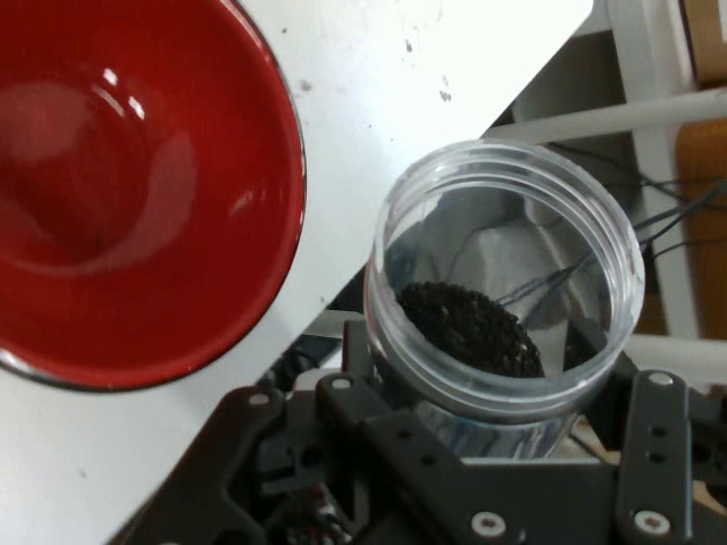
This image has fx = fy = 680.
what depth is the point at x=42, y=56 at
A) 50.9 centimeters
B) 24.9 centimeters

B

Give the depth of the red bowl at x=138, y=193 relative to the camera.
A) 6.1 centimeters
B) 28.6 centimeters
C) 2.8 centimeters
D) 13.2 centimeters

B

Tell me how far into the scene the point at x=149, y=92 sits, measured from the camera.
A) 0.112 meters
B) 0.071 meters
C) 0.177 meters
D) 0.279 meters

D

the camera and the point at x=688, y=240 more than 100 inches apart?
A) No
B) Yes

A

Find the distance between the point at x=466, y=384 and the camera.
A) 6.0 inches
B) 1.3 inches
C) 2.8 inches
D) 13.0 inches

A

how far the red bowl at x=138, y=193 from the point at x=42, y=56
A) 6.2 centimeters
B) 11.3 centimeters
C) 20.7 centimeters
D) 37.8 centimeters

A

